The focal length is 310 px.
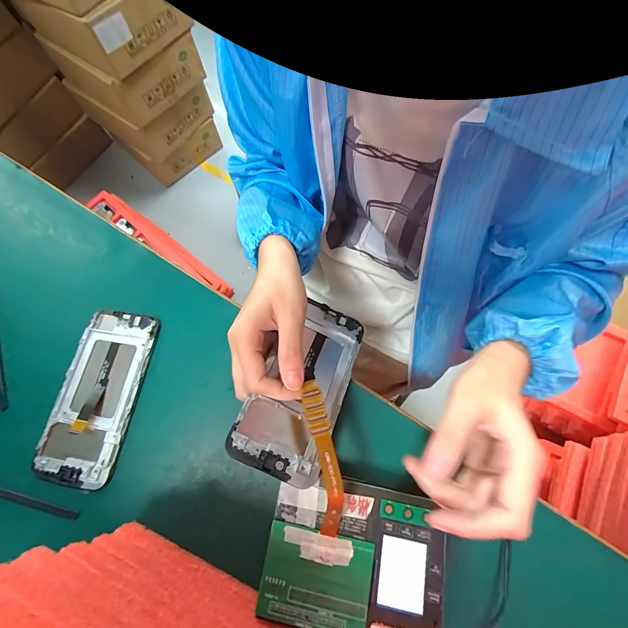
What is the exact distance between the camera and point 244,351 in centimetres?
24.4

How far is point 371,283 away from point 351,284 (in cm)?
2.9

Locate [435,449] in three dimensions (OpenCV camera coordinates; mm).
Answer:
(77, 86, 198)

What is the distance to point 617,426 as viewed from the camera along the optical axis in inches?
21.82

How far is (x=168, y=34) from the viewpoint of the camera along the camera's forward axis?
93.9 cm

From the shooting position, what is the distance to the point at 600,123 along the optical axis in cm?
16.4

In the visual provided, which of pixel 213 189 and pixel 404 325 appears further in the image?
pixel 213 189

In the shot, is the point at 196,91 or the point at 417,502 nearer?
the point at 417,502

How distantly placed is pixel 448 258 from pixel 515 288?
73 mm

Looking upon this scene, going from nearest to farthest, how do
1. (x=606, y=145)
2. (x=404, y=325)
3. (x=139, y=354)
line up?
1. (x=606, y=145)
2. (x=139, y=354)
3. (x=404, y=325)

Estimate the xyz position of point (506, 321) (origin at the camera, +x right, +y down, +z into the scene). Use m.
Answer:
(0.155, 0.006, 0.251)

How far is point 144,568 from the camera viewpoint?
21.6 centimetres

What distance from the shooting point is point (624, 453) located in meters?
0.452

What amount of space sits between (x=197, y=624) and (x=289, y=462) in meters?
0.102

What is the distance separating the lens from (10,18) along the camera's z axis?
3.563 feet

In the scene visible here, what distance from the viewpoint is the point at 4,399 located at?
302 mm

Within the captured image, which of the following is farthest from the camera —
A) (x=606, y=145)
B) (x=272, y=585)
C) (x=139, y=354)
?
(x=139, y=354)

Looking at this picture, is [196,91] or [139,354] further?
[196,91]

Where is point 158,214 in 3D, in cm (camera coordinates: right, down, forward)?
(-71.4, -45.9, 143.7)

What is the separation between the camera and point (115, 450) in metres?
0.280

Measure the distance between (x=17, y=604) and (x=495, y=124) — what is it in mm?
361

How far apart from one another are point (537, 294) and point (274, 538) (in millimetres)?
291

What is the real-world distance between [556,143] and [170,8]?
46.95 inches
